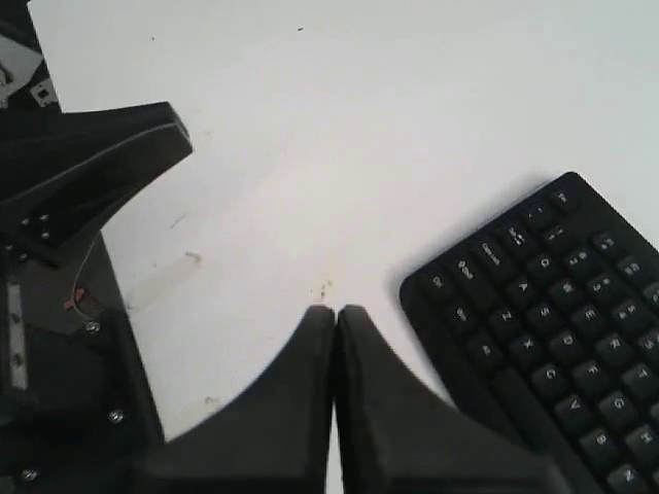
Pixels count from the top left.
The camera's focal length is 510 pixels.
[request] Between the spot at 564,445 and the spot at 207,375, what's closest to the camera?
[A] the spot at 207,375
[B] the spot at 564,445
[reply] B
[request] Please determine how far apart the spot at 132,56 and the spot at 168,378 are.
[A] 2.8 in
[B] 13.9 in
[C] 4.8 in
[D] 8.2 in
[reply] B
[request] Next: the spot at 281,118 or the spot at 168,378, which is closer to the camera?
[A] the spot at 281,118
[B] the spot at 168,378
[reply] B
